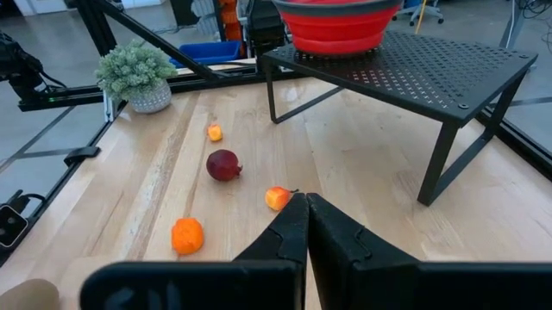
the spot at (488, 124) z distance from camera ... 439 millimeters
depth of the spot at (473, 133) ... 463 millimeters
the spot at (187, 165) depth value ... 476 millimeters
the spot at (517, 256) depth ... 295 millimeters
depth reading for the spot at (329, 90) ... 641 millimeters
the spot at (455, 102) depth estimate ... 290 millimeters
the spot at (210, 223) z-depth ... 373 millimeters
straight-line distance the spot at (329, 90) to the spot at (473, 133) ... 298 millimeters
